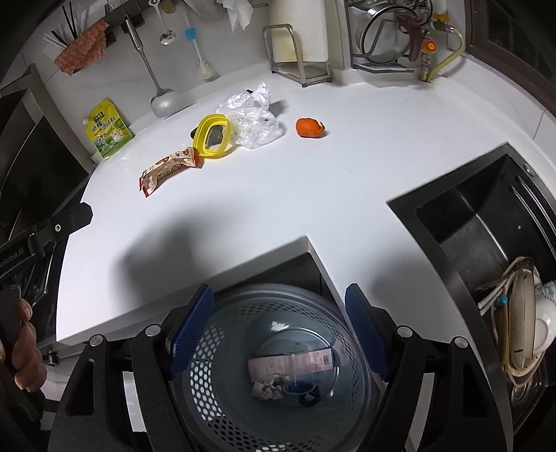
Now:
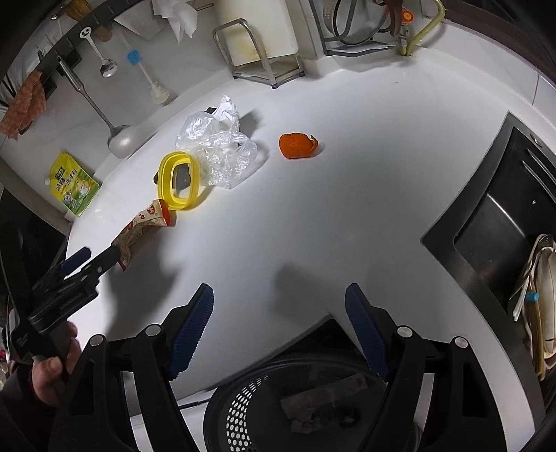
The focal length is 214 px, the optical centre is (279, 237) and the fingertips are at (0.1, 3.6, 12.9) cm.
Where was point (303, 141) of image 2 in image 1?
[314, 124]
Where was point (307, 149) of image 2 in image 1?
[315, 131]
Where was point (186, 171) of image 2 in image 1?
[219, 131]
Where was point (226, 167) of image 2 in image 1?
[252, 133]
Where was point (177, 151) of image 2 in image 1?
[217, 114]
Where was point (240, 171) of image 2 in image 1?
[262, 138]
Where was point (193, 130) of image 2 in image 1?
[233, 101]
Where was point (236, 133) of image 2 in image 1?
[265, 111]
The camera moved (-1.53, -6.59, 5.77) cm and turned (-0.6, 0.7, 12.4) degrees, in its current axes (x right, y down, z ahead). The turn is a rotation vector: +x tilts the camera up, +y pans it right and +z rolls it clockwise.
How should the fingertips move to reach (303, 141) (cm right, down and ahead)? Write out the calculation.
Same point in image 1: (314, 124)
Lens distortion: too large to triangulate
Estimated depth ≈ 21.1 cm
Right of the camera ≈ 2.6 cm
Down from the camera ≈ -10.2 cm
From the fingertips = (right, down, depth) - fingertips = (2.6, -10.2, 21.1) - (0.1, 3.6, 12.9) = (2.5, -13.8, 8.2) cm
Between the fingers? no
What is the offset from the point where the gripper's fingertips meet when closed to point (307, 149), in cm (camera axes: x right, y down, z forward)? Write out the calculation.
Same point in image 1: (315, 131)
Lens distortion: too large to triangulate
Estimated depth ≈ 21.5 cm
Right of the camera ≈ 3.0 cm
Down from the camera ≈ -9.4 cm
From the fingertips = (right, down, depth) - fingertips = (3.0, -9.4, 21.5) - (0.1, 3.6, 12.9) = (2.9, -13.0, 8.6) cm
Between the fingers? no
